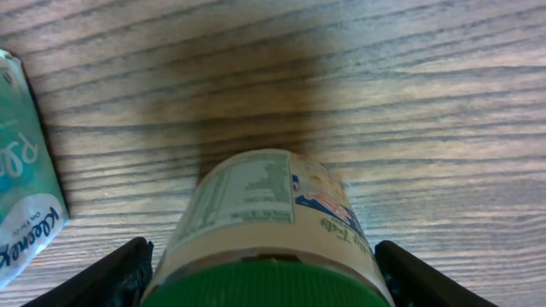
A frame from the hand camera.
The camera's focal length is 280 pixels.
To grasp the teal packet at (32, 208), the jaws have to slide left.
